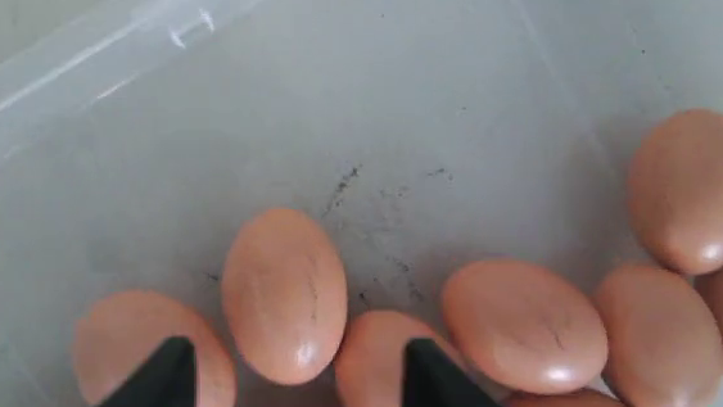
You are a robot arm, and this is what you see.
Query: Do you know how wide one of the eggs is? I need it in inches. Tell me briefly.
Result: The eggs: about 1.6 in.
